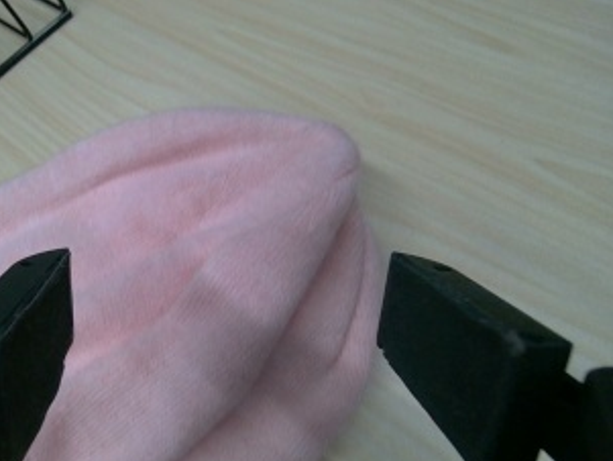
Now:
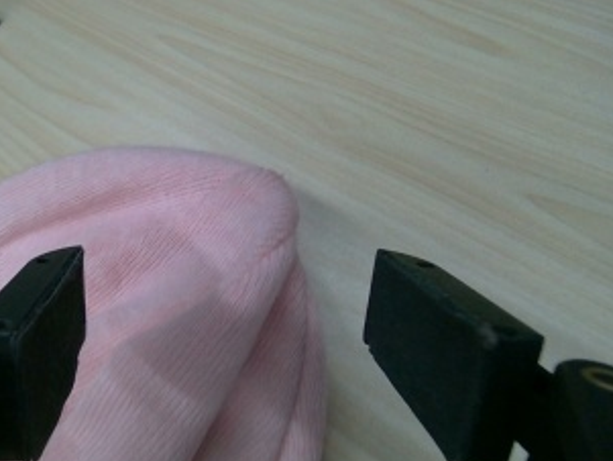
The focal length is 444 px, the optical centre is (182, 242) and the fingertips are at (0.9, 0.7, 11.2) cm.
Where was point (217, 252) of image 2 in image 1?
[291, 186]
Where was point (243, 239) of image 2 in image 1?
[314, 176]
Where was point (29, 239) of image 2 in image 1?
[120, 181]
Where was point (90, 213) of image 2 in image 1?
[175, 159]
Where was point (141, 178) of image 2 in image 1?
[224, 130]
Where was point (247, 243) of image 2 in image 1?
[317, 179]
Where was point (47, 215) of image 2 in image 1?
[140, 159]
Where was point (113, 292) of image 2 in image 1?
[197, 222]
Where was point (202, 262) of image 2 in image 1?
[278, 194]
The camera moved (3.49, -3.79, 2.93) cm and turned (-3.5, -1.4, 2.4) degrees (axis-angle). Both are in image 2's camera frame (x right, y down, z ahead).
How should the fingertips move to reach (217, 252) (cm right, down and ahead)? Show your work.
Same point in image 1: (291, 186)
Lens distortion: small
Corrected for the turn = (291, 186) rotated by (3.5, 1.4, -2.4) degrees = (301, 153)
Disparity in y = 153 − 252 = -99 px
Pixels from centre = 153 − 242 = -89 px
Depth = (focal length × move down − pixels from centre × move ahead) / disparity = (444 × (-3.79) − (-89) × 2.93) / (-99) = (-1682.76 − (-260.77)) / (-99) = -1421.99 / (-99) = 14.4 cm
Right of the camera = (x − centre x) × depth / focal length = (217 − 182) × 14.4 / 444 = 1.1 cm
Down from the camera = (y − centre y) × depth / focal length = (252 − 242) × 14.4 / 444 = 0.3 cm
From the fingertips = (right, down, depth) − fingertips = (1.1, 0.3, 14.4) − (0.9, 0.7, 11.2) = (0.2, -0.4, 3.2) cm
Would the fingertips close on that exact spot? no
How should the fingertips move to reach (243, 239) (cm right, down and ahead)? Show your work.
Same point in image 1: (314, 176)
Lens distortion: small
Corrected for the turn = (314, 176) rotated by (3.5, 1.4, -2.4) degrees = (324, 142)
Disparity in y = 142 − 239 = -97 px
Pixels from centre = 142 − 242 = -100 px
Depth = (focal length × move down − pixels from centre × move ahead) / disparity = (444 × (-3.79) − (-100) × 2.93) / (-97) = (-1682.76 − (-293)) / (-97) = -1389.76 / (-97) = 14.3 cm
Right of the camera = (x − centre x) × depth / focal length = (243 − 182) × 14.3 / 444 = 2.0 cm
Down from the camera = (y − centre y) × depth / focal length = (239 − 242) × 14.3 / 444 = -0.1 cm
From the fingertips = (right, down, depth) − fingertips = (2.0, -0.1, 14.3) − (0.9, 0.7, 11.2) = (1.1, -0.8, 3.1) cm
Would the fingertips close on that exact spot? no
